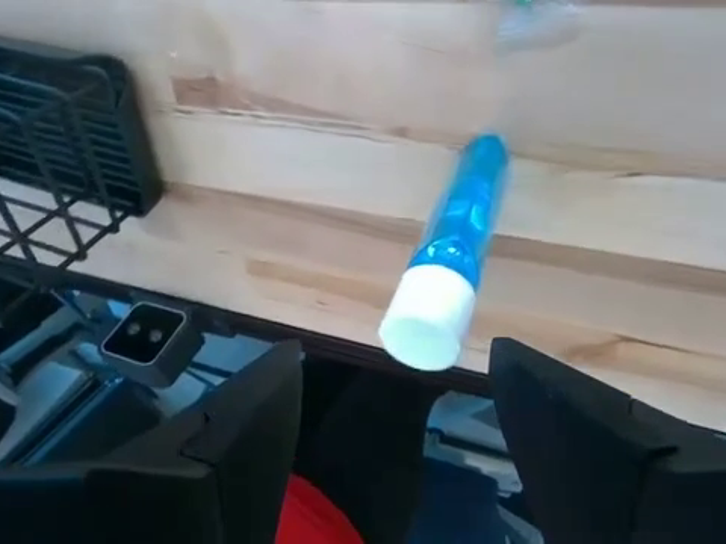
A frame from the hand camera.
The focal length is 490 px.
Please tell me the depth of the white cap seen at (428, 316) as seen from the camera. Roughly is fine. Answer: Roughly 4 inches from the viewpoint.
